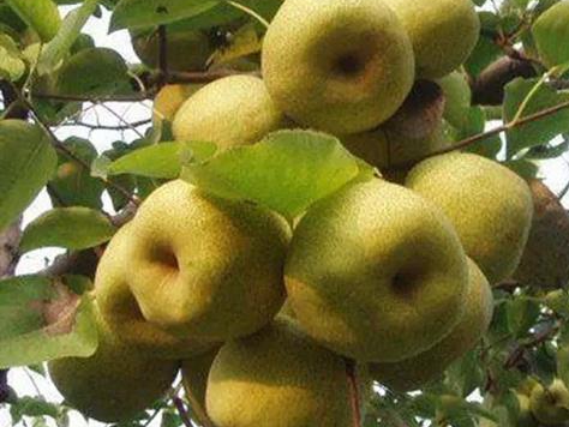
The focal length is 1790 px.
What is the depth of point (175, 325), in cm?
76.7
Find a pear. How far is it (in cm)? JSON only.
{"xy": [376, 274], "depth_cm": 75.2}
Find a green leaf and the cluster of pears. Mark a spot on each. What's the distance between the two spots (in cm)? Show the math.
Green leaf: at (280, 170), depth ≈ 72.7 cm
Cluster of pears: at (316, 263), depth ≈ 74.8 cm
Difference in the image plane ≈ 4.1 cm
Depth difference = 74.8 − 72.7 = 2.1 cm
Distance = √(difference in the image plane² + depth difference²) = √(4.1² + 2.1²) = 4.6 cm
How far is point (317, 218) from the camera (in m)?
0.760
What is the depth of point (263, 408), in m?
0.777
